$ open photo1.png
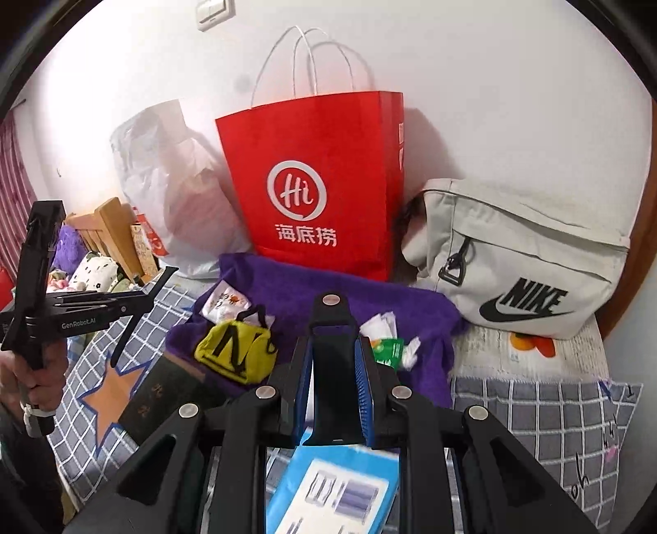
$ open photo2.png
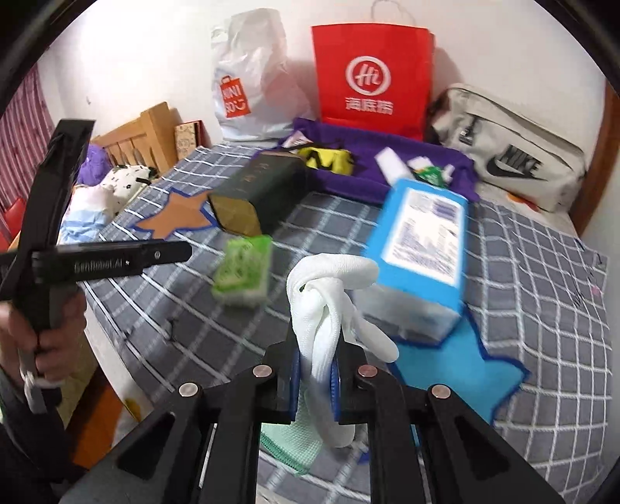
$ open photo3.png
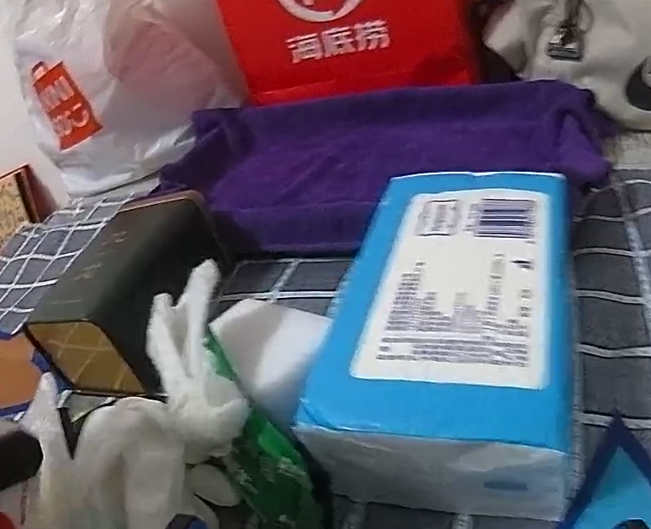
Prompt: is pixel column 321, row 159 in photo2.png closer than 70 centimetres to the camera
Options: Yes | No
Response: Yes

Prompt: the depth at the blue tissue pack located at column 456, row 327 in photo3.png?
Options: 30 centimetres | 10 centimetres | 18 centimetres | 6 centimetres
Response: 18 centimetres

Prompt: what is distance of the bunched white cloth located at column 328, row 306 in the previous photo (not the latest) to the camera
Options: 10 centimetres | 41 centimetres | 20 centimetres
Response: 10 centimetres

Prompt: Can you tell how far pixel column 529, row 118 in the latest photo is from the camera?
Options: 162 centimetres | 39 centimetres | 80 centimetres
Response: 39 centimetres

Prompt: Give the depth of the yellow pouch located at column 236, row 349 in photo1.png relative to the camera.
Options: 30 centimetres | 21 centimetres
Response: 30 centimetres

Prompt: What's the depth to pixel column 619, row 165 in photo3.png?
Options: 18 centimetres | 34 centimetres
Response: 34 centimetres

